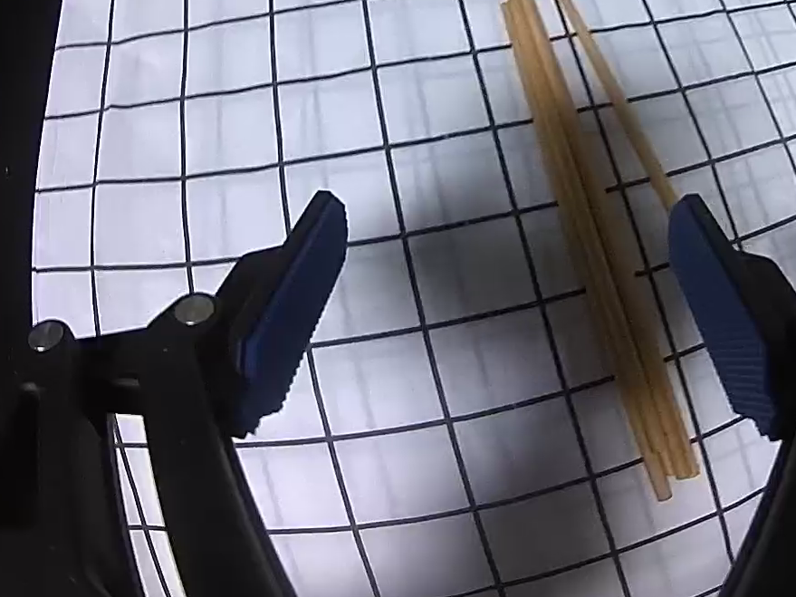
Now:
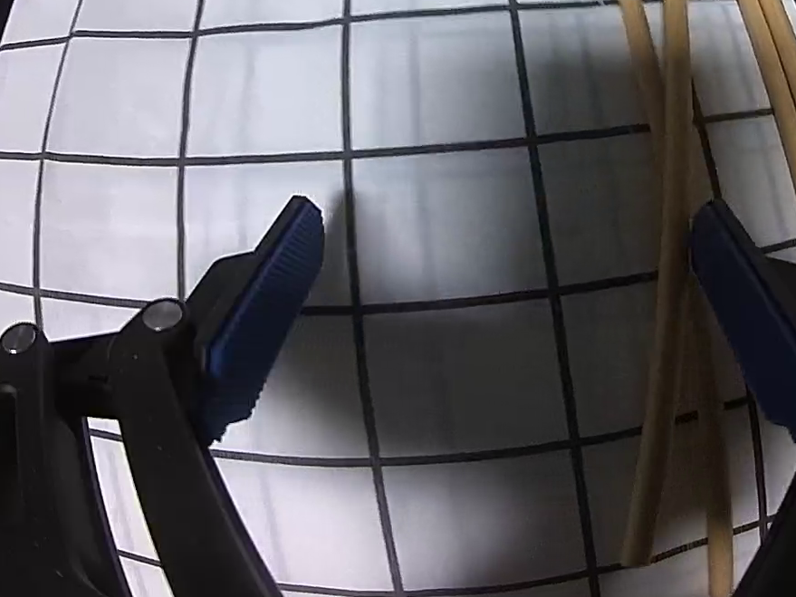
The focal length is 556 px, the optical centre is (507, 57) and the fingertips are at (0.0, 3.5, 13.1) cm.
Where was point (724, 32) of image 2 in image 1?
[533, 148]
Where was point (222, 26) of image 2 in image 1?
[201, 172]
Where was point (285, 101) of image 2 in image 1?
[249, 221]
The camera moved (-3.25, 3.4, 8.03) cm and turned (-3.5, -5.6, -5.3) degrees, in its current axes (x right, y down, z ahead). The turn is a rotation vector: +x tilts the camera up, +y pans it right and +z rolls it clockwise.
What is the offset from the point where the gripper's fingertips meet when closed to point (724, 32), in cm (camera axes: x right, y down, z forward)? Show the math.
In image 1: (533, 148)
Lens distortion: too large to triangulate
Estimated depth ≈ 15.7 cm
Right of the camera ≈ 6.5 cm
Down from the camera ≈ -0.8 cm
From the fingertips = (right, down, depth) − fingertips = (6.5, -0.8, 15.7) − (0.0, 3.5, 13.1) = (6.5, -4.3, 2.6) cm
Would the fingertips close on that exact spot? no
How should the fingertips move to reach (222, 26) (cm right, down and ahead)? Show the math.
In image 1: (201, 172)
Lens distortion: too large to triangulate
Estimated depth ≈ 14.6 cm
Right of the camera ≈ -8.3 cm
Down from the camera ≈ -0.9 cm
From the fingertips = (right, down, depth) − fingertips = (-8.3, -0.9, 14.6) − (0.0, 3.5, 13.1) = (-8.3, -4.4, 1.5) cm
Would the fingertips close on that exact spot? no
